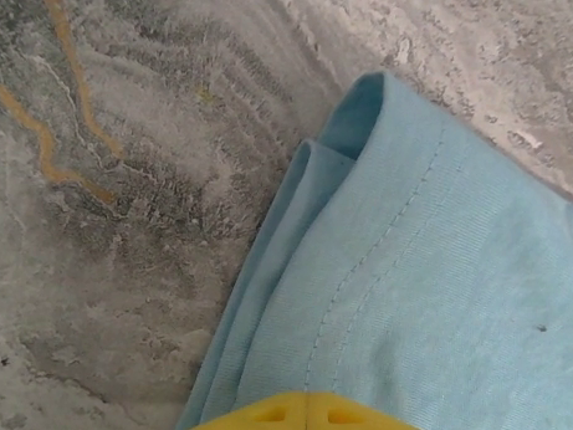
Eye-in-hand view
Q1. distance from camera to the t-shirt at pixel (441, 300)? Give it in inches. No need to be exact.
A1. 4 in

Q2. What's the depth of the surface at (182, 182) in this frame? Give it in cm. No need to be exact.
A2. 10 cm

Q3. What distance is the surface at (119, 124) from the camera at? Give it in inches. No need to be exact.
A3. 4 in

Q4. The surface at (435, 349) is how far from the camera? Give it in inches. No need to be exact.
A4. 4 in

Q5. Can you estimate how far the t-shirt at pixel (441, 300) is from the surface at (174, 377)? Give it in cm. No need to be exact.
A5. 6 cm

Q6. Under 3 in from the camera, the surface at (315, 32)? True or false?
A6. false

